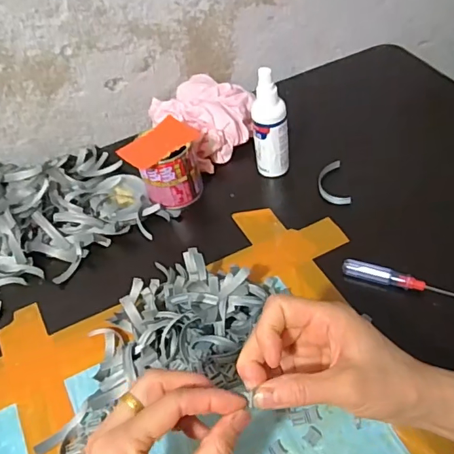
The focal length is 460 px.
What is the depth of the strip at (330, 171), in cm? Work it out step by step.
Endpoints: (331, 162), (344, 206)
Actual span ≈ 5.6 cm
Span in the image = sqrt((344 - 331)^2 + (206 - 162)^2) = 46 px
Depth = focal length * actual span / span in the image = 460 * 5.6 / 46 = 56.0 cm
